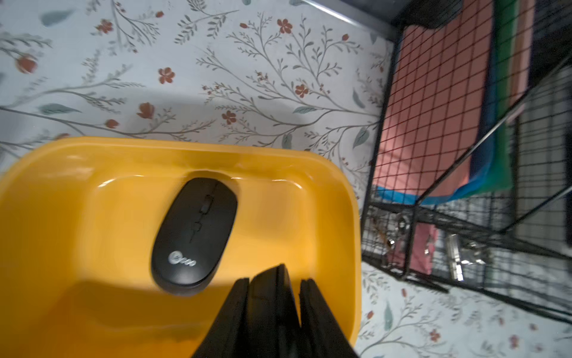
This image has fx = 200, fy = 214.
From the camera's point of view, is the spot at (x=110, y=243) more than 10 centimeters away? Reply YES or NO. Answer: YES
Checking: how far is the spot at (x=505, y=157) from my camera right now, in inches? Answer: about 5.1 inches
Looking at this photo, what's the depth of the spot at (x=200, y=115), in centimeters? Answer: about 21.2 centimeters
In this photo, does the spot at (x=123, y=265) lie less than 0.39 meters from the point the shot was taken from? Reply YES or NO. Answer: YES
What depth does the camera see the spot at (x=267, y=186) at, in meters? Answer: about 0.214 meters
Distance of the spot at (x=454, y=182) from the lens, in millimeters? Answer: about 152 millimeters
